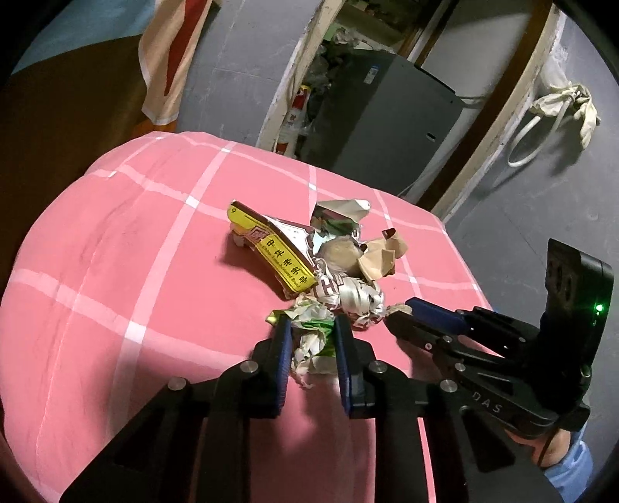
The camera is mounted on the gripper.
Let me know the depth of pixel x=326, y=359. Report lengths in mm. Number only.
110
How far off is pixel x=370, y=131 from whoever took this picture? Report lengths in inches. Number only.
35.1
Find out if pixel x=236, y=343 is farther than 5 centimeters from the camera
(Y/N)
Y
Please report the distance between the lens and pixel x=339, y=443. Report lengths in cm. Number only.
9.1
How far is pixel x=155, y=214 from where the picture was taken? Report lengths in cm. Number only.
12.9
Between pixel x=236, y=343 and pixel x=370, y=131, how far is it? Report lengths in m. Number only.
1.026
